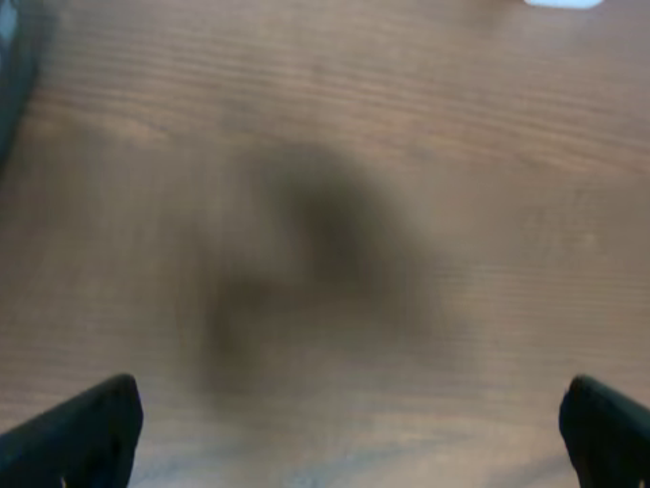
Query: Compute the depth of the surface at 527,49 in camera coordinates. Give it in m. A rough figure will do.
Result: 0.36
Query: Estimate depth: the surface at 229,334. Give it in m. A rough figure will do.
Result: 0.25
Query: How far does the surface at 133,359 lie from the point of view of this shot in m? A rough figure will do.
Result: 0.24
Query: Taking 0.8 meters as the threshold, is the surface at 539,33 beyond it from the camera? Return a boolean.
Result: False
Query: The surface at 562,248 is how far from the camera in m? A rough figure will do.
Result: 0.30
